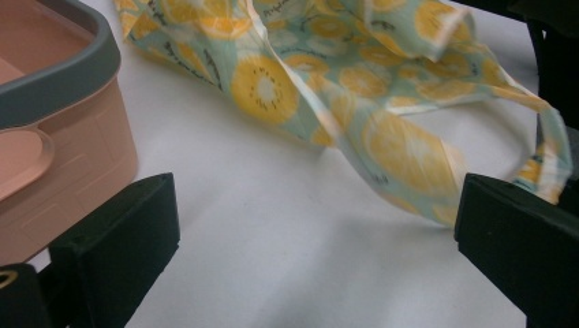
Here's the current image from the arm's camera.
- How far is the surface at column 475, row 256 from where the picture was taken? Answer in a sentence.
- The surface at column 475, row 256 is at a depth of 0.081 meters.
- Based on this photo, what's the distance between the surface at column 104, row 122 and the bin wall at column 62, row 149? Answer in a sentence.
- The distance separating the surface at column 104, row 122 and the bin wall at column 62, row 149 is roughly 0.022 meters.
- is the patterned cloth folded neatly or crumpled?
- crumpled
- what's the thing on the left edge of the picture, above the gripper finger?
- it's a plastic bin or container with a thick rim.
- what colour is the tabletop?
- white or light grey
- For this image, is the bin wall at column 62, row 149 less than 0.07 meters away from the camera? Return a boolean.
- false
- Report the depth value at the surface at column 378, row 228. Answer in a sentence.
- Measured from the camera, the surface at column 378, row 228 is 0.189 meters away.
